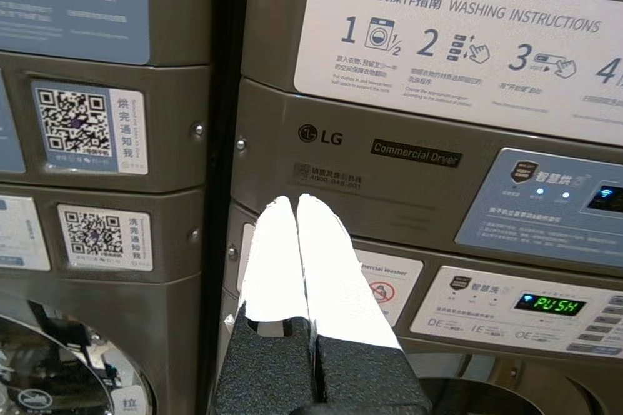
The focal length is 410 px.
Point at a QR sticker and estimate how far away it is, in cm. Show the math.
Location: (75, 114)
Endpoints: (41, 119), (109, 125)
Apparent size = √((109 - 41)² + (125 - 119)²) = 68 px
Physical size ≈ 6.3 cm
Depth = focal length × physical size / apparent size = 410 × 6.3 / 68 = 38.0 cm
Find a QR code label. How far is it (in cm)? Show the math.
Location: (105, 233)
Endpoints: (64, 235), (150, 241)
Apparent size = √((150 - 64)² + (241 - 235)²) = 86 px
Physical size ≈ 9.8 cm
Depth = focal length × physical size / apparent size = 410 × 9.8 / 86 = 46.7 cm
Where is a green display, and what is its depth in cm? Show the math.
Location: (538, 304)
Endpoints: (519, 300), (581, 309)
Apparent size = √((581 - 519)² + (309 - 300)²) = 63 px
Physical size ≈ 6.9 cm
Depth = focal length × physical size / apparent size = 410 × 6.9 / 63 = 44.9 cm
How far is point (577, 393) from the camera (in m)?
0.546
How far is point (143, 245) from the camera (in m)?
0.469
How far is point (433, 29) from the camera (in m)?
0.292
